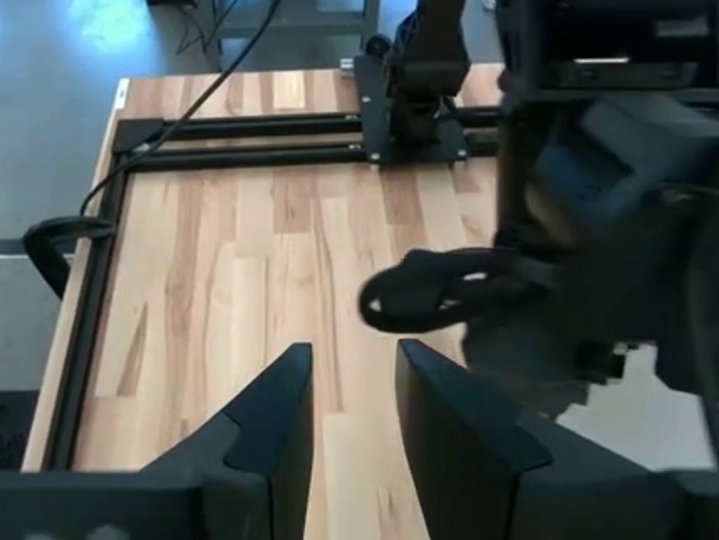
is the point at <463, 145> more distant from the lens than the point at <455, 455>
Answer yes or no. Yes
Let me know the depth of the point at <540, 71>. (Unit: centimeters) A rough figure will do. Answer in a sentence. The depth is 22 centimeters.
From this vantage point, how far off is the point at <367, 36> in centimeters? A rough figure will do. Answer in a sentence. It's 199 centimeters away.
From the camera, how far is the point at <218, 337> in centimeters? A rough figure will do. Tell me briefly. Looks like 55 centimeters.
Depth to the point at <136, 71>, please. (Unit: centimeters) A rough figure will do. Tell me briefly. Somewhere near 211 centimeters.
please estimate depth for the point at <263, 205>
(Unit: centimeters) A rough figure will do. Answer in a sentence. I'd say 65 centimeters.
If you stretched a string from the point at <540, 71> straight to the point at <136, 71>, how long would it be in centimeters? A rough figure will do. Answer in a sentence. It's about 225 centimeters.
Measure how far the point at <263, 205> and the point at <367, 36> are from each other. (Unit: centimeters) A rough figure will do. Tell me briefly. 155 centimeters or so.
